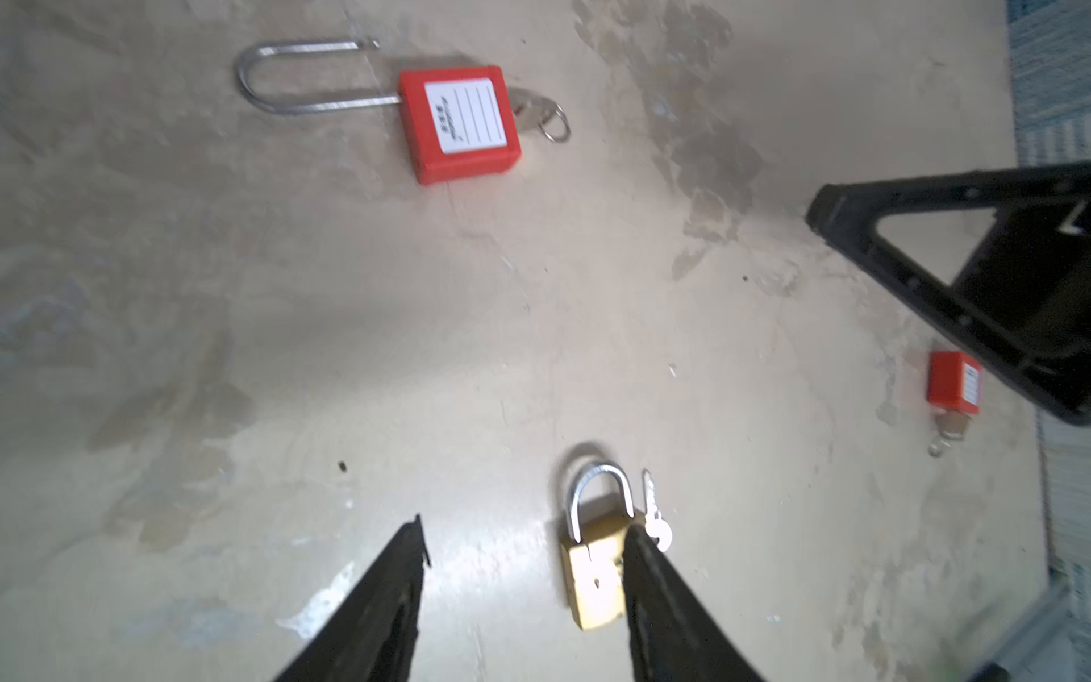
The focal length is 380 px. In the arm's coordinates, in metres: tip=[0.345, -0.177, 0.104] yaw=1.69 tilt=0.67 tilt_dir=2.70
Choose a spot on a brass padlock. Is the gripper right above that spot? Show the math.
Brass padlock: at (592, 548)
Where the gripper would land: (444, 465)
Gap right in the picture ~ 0.072 m
Gap up in the picture ~ -0.041 m
Picture right, in the arm's axes = (cos(yaw), sin(yaw)) = (cos(1.69), sin(1.69)) = (-0.119, 0.993)
Picture up, in the arm's axes = (-sin(yaw), cos(yaw)) = (-0.993, -0.119)
Move = gap right * picture right + gap up * picture up = 0.072 * (-0.119, 0.993) + (-0.041) * (-0.993, -0.119) = (0.032, 0.076) m
Goal = tip + move = (0.345, -0.177) + (0.032, 0.076) = (0.377, -0.101) m
Distance to move = sqrt(0.032**2 + 0.076**2) = 0.082 m
Lined up (within 0.02 m)? 0.082 >= 0.02, so no
